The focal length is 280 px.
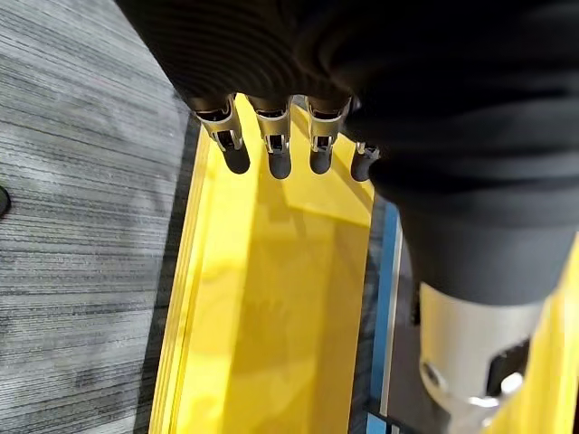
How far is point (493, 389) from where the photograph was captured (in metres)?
0.063

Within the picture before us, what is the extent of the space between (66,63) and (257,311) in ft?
1.544

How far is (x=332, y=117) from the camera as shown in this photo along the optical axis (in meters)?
0.138

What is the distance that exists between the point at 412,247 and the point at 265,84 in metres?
0.062

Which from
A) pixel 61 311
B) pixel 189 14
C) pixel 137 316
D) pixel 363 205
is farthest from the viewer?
pixel 363 205

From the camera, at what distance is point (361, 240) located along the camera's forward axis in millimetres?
656

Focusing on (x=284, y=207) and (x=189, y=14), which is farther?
(x=284, y=207)

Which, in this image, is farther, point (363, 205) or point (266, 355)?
point (363, 205)

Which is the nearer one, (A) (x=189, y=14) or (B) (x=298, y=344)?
(A) (x=189, y=14)

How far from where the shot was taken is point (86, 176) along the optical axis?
0.440m

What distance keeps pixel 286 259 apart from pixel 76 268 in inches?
12.59

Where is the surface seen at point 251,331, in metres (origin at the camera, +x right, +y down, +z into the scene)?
(-0.065, 0.143, 0.413)

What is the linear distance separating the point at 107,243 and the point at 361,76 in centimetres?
51.5

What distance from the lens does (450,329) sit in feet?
0.202

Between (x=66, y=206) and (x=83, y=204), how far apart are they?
0.021 metres

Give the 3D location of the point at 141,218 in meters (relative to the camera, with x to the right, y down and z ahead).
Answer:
(-0.267, -0.026, 0.492)

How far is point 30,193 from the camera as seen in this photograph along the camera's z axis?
1.304ft

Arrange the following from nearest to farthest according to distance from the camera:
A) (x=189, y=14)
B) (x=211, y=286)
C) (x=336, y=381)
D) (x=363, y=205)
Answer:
(x=189, y=14) → (x=211, y=286) → (x=336, y=381) → (x=363, y=205)

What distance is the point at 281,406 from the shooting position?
0.465 metres

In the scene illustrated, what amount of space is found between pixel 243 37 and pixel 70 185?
1.602 feet

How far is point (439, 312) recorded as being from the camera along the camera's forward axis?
62 millimetres

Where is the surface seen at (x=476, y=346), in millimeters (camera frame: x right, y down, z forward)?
(38, 24, 60)

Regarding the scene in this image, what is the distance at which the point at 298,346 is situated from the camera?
0.494 meters
